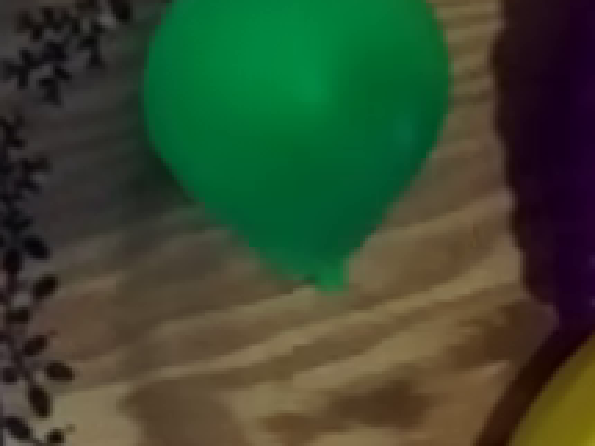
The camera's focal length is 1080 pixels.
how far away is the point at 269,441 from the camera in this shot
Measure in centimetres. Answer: Somewhere near 30.6cm.
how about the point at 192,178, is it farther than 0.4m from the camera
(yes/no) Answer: no
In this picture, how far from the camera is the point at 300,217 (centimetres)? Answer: 23.7cm or so.
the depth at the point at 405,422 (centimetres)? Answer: Roughly 30.8cm from the viewpoint.
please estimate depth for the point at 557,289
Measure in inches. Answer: Its depth is about 11.4in.
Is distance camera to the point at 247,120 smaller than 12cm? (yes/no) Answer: no
